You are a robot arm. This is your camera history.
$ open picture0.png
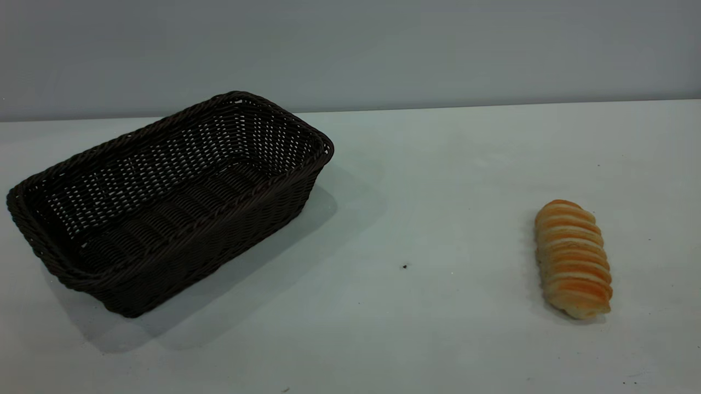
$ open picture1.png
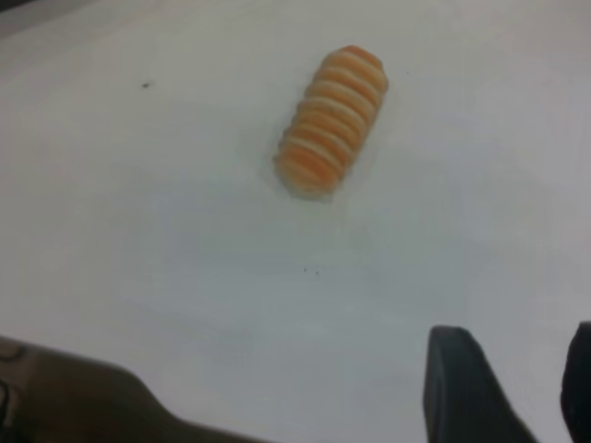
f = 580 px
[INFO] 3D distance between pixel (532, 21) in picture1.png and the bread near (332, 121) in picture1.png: 10.2 inches.
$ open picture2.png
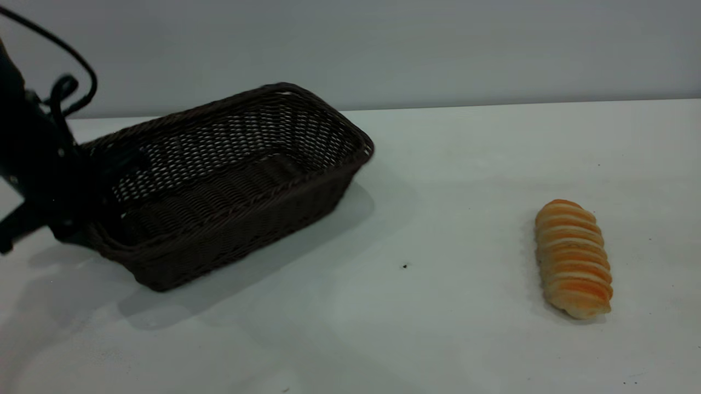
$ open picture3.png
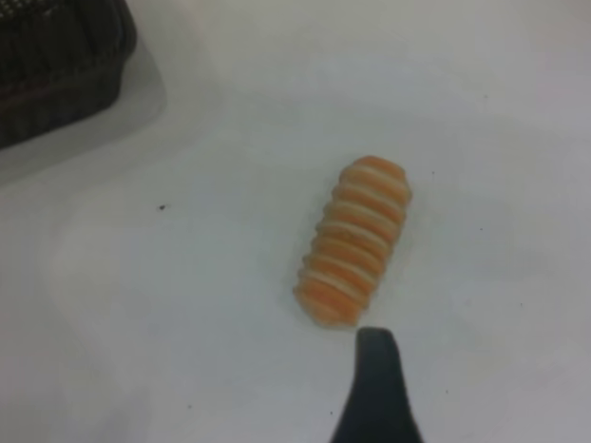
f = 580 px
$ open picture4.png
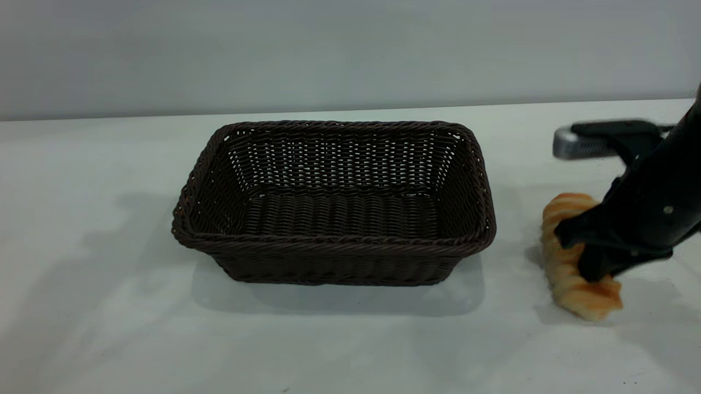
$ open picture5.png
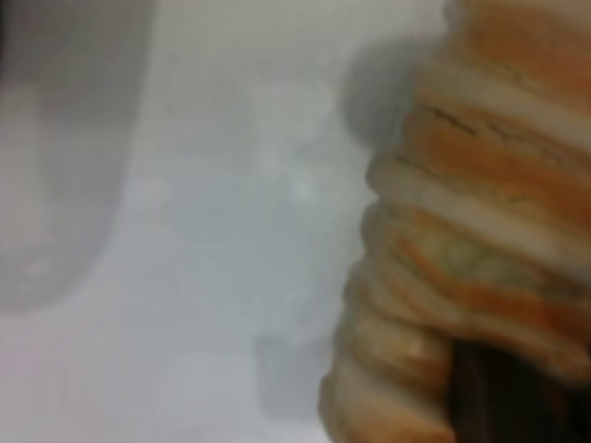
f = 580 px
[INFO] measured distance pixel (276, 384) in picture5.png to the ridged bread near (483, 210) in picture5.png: 3.4 inches.
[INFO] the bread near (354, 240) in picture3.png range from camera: 17.4 inches.
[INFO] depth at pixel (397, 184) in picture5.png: 4.5 inches.
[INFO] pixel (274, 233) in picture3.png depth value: 19.3 inches.
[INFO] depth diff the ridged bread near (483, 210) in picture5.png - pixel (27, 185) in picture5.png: -2.2 inches.
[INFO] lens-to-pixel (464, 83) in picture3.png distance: 21.5 inches.
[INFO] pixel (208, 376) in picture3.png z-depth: 17.5 inches.
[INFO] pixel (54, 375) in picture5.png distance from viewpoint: 6.8 inches.
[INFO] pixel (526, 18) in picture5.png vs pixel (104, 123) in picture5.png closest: Pixel (526, 18) in picture5.png.
